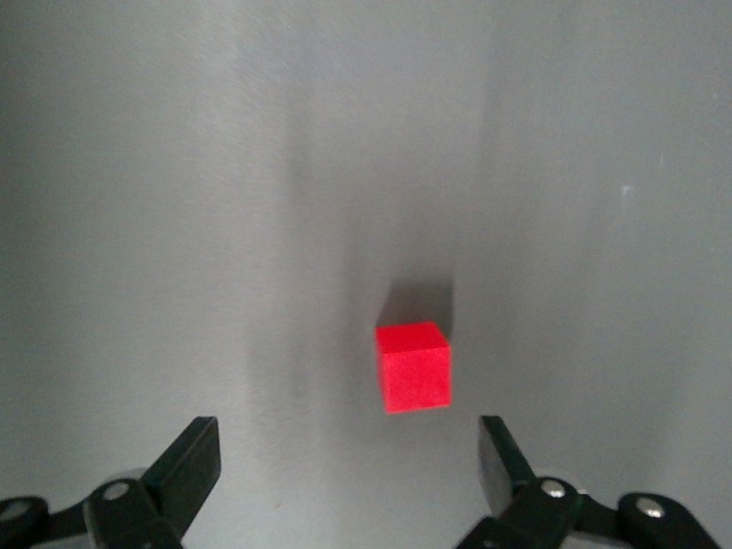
Depth reading at the surface at x=313, y=68? Tell me briefly.
About 21.5 cm.
Tell me the distance from the viewpoint to the red cube. Tell me briefly.
Around 22.9 cm.
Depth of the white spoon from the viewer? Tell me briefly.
There isn't a white spoon in this view.
